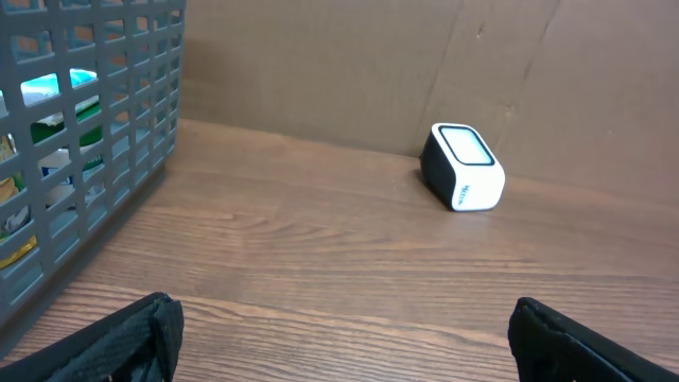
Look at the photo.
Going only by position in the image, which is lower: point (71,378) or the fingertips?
Point (71,378).
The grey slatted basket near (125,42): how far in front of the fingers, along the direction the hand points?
Around 0.211 m.
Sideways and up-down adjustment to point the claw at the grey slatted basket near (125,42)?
Left 0.163 m, up 0.060 m.
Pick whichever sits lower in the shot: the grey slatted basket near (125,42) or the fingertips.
The fingertips.
